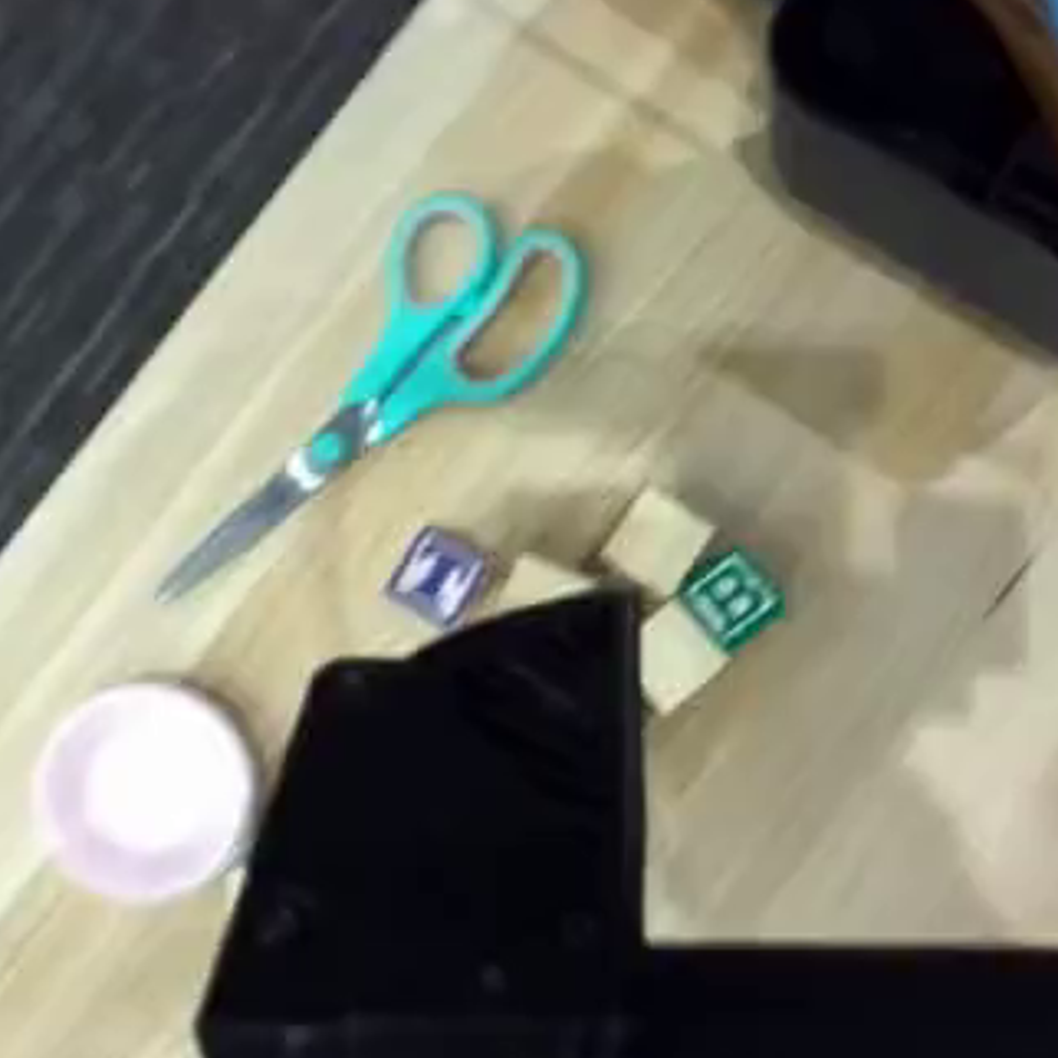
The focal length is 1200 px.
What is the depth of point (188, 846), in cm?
45.4
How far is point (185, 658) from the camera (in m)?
0.467
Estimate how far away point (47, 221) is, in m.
1.397
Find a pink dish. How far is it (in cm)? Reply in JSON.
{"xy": [146, 760], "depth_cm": 45.7}
